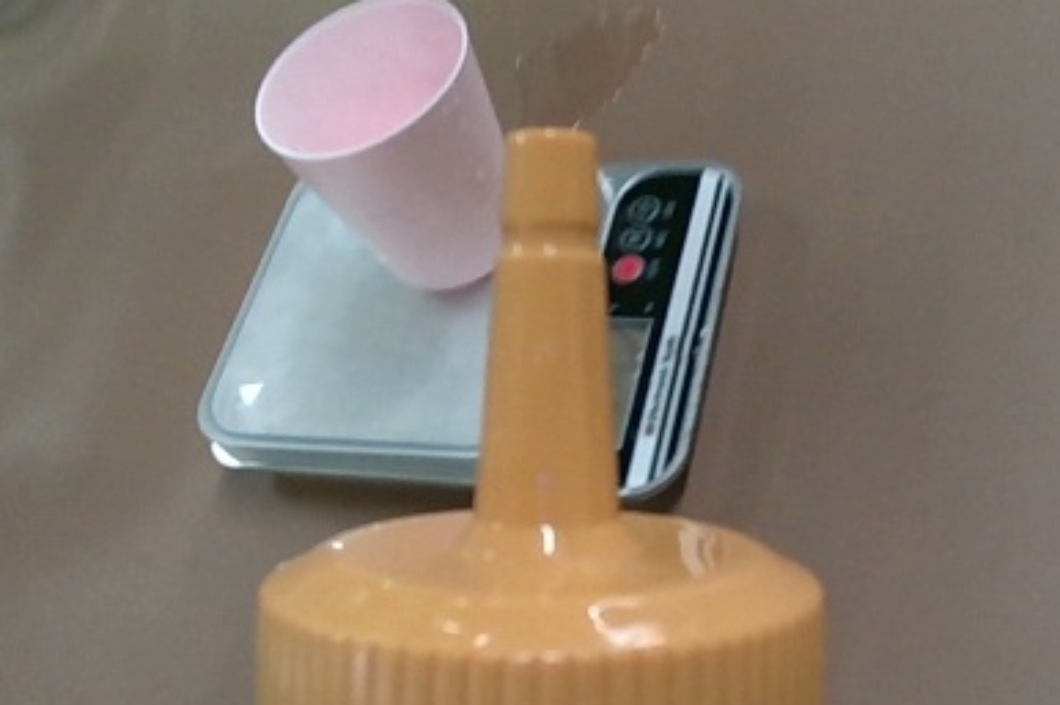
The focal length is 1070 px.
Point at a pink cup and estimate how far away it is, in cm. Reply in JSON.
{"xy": [394, 135], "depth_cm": 32.8}
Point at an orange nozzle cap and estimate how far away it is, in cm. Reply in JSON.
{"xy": [539, 703], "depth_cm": 7.8}
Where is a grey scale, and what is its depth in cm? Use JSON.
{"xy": [347, 371], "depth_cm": 40.6}
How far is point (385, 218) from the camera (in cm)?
36.1
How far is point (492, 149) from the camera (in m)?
0.37
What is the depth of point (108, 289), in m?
0.53
